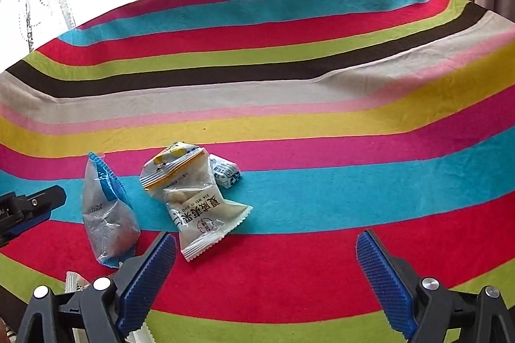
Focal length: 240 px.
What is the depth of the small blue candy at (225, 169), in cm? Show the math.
True span ≈ 2.9 cm
Endpoints: (221, 157), (232, 186)
Span in pixels = √((232 − 221)² + (186 − 157)²) = 31 px
Depth = focal length × true span ÷ span in pixels = 240 × 2.9 ÷ 31 = 22.5 cm
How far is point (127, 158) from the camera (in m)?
0.258
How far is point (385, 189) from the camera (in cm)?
19.8
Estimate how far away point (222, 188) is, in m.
0.215
